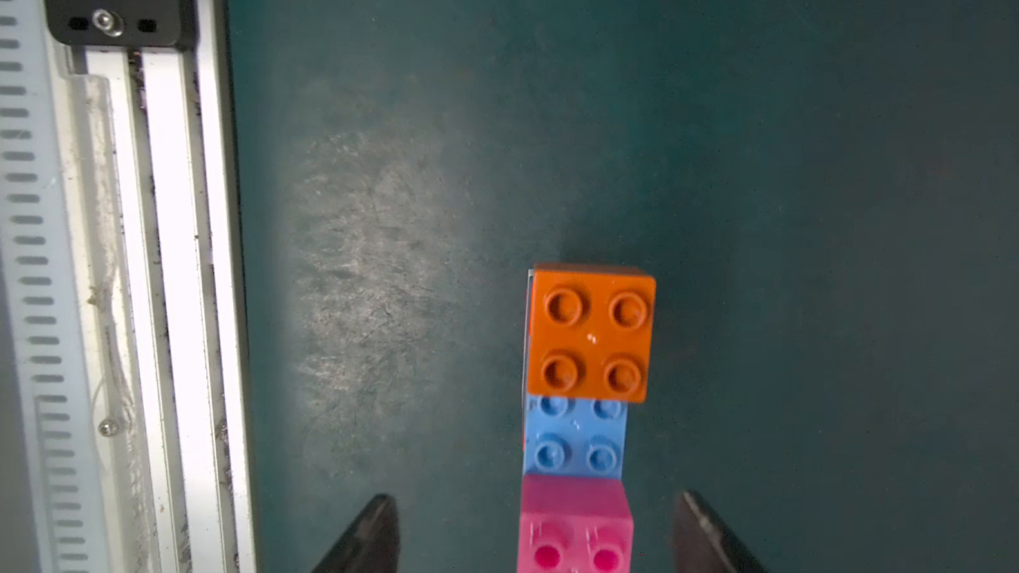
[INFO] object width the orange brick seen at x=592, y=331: 0.032 meters.
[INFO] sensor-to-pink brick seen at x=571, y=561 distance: 0.122 meters.
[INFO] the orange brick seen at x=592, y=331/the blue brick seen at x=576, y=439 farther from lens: The blue brick.
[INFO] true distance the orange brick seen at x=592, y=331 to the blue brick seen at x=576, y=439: 0.040 meters.
